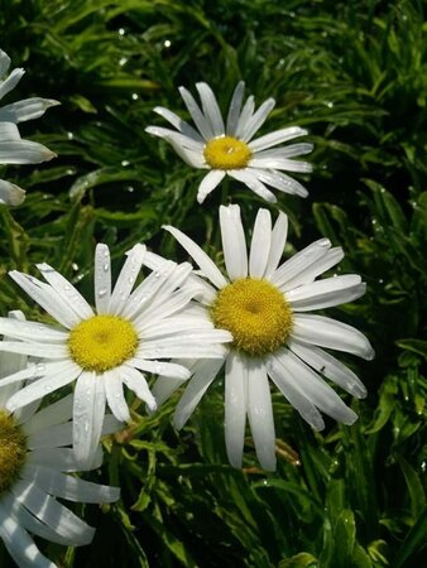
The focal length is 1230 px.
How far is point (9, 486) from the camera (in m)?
0.333
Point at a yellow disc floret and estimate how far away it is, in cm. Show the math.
Location: (253, 316)
Edge pixels: (222, 288), (284, 342)
Span in the image = √((284 - 222)² + (342 - 288)²) = 82 px
Actual span ≈ 2.3 cm
Depth = focal length · actual span / span in the image = 1230 · 2.3 / 82 = 34.5 cm
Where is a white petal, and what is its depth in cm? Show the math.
Location: (235, 407)
Edge pixels: (235, 352), (235, 466)
Span in the image = 466 - 352 = 114 px
Actual span ≈ 3.1 cm
Depth = focal length · actual span / span in the image = 1230 · 3.1 / 114 = 33.4 cm
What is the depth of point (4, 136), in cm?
35.6
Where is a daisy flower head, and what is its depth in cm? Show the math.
Location: (272, 333)
Edge pixels: (264, 210), (274, 467)
Span in the image = √((274 - 264)² + (467 - 210)²) = 257 px
Actual span ≈ 7.3 cm
Depth = focal length · actual span / span in the image = 1230 · 7.3 / 257 = 34.9 cm
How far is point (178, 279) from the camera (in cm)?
34.3
